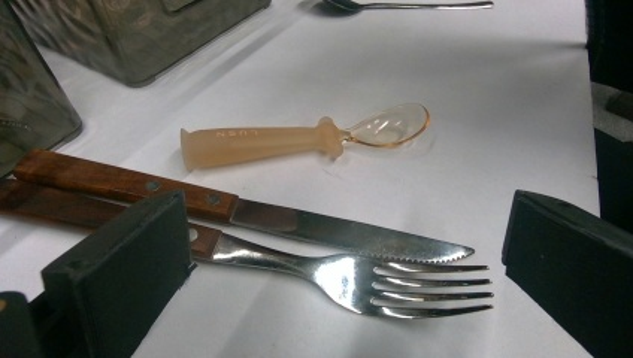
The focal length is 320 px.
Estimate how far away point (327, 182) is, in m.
0.162
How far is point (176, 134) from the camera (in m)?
0.174
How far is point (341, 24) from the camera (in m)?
0.266
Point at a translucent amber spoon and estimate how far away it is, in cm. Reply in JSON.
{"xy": [227, 145], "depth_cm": 15.6}
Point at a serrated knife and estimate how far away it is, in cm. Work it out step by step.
Pixel: (47, 167)
Edge pixels: (20, 162), (462, 257)
Size in the image = √((462 − 20)² + (257 − 162)²) = 452 px
Actual size ≈ 19.8 cm
Depth = focal length × actual size ÷ size in the image = 320 × 19.8 ÷ 452 = 14.0 cm
